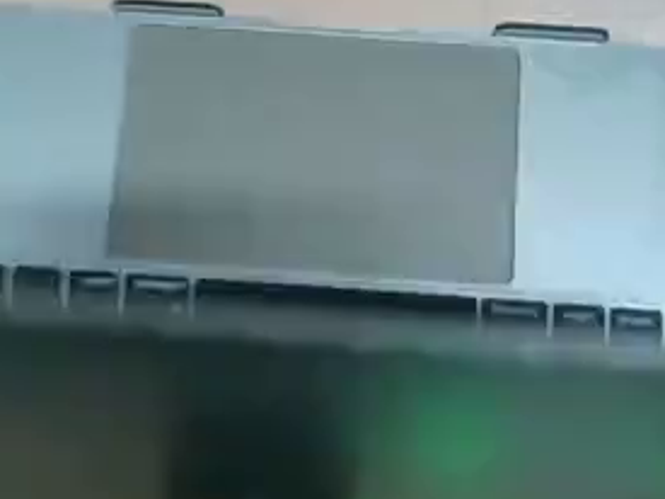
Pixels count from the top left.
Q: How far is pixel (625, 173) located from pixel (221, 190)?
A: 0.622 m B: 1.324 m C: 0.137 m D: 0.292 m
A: C
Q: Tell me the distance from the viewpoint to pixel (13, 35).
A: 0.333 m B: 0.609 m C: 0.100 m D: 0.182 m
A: A
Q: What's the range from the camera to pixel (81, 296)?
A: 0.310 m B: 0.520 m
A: A
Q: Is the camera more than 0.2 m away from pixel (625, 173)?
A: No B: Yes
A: B
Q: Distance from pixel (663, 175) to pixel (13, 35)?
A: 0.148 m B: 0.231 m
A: B
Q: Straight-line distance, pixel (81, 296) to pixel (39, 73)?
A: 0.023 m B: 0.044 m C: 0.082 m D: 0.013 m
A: C
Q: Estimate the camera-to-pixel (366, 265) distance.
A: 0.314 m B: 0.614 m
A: A
